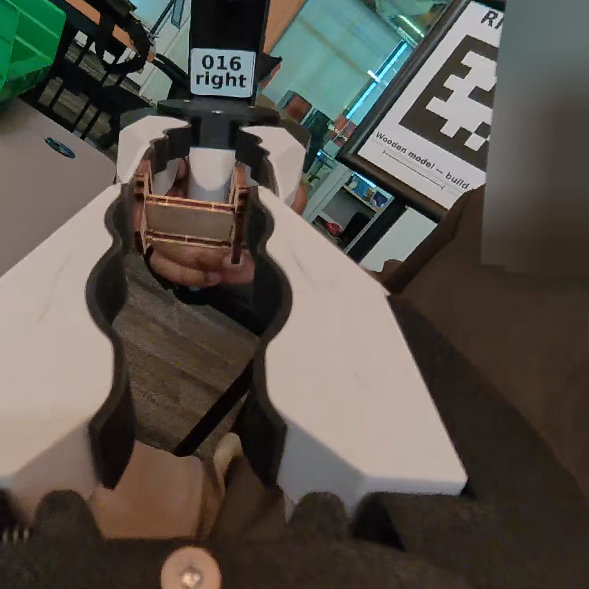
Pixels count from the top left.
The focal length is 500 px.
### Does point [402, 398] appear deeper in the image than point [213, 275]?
no

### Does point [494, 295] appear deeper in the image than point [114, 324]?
no

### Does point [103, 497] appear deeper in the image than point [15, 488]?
yes

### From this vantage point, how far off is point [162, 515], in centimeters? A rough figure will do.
about 22 cm

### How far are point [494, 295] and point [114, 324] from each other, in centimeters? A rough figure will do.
about 159 cm

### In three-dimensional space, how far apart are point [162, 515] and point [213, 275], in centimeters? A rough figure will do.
about 13 cm

